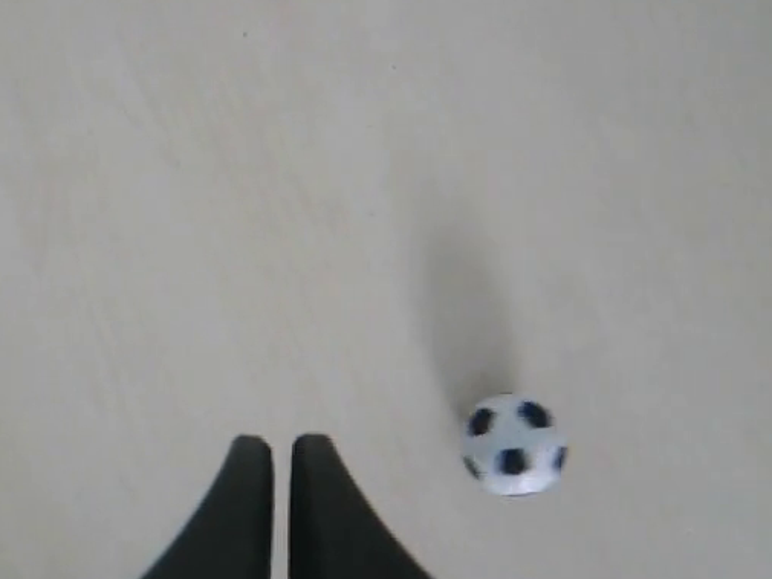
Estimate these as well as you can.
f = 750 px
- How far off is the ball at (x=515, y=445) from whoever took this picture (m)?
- That's 0.267 meters.
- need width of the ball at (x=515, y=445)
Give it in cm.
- roughly 3.7 centimeters
